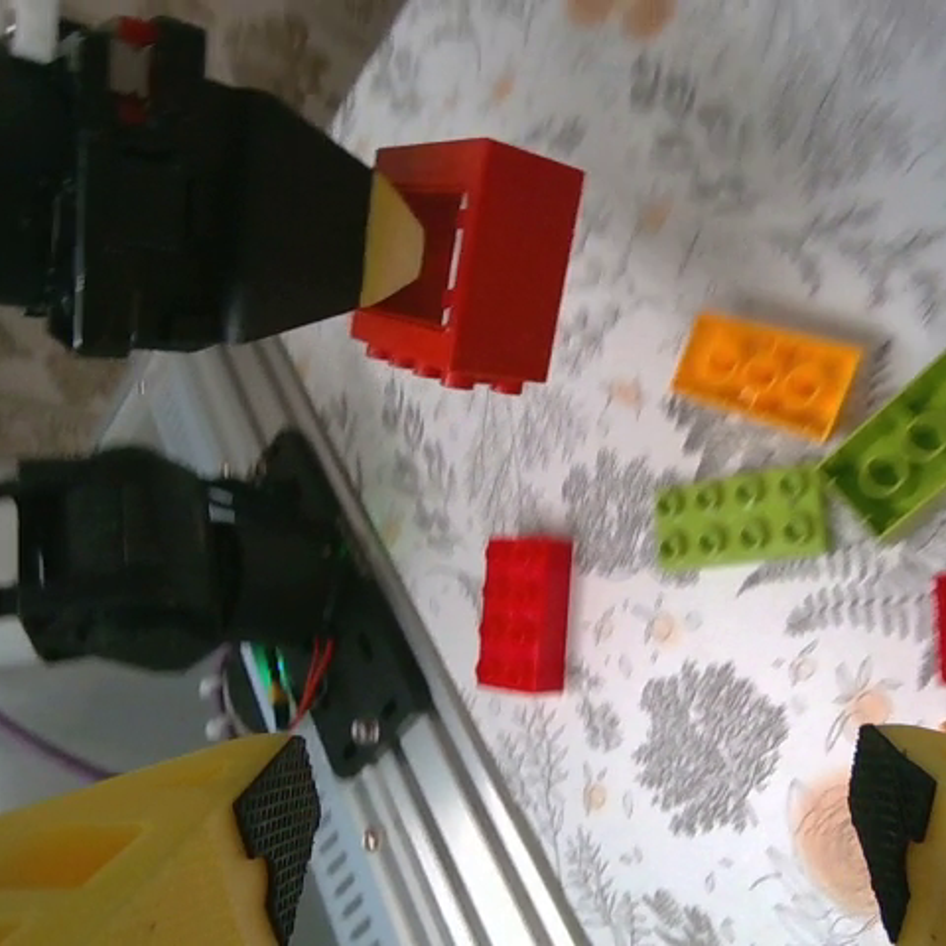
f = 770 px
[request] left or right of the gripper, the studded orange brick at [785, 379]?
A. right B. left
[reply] A
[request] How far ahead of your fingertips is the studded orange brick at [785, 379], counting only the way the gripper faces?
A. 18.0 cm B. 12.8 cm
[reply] A
